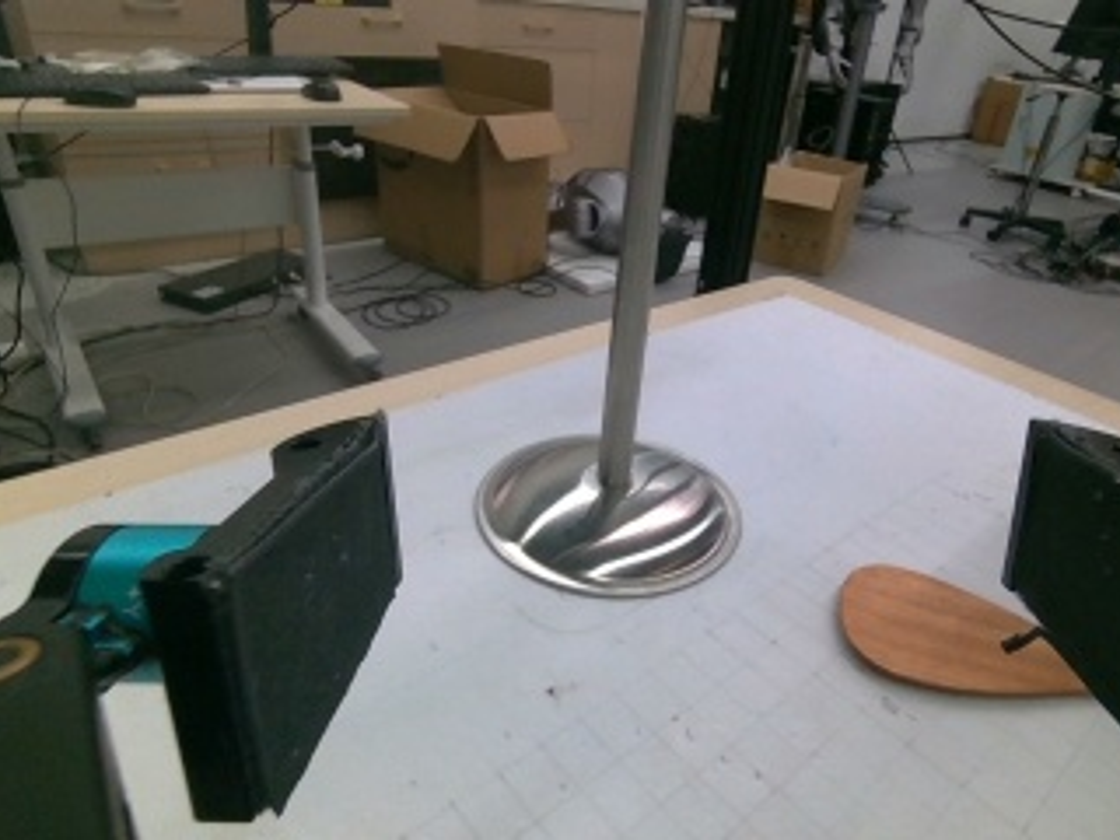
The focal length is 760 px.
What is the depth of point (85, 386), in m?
1.541
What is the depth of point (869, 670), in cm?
34.6
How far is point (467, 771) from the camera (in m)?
0.284
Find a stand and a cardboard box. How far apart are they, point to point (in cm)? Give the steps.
Stand: at (1009, 218), depth ≈ 357.8 cm
Cardboard box: at (481, 134), depth ≈ 216.9 cm
Offset across the image ≈ 223.2 cm
Depth offset = 357.8 − 216.9 = 140.9 cm
Straight-line distance = √(offset across the image² + depth offset²) = √(223.2² + 140.9²) = 264.0 cm
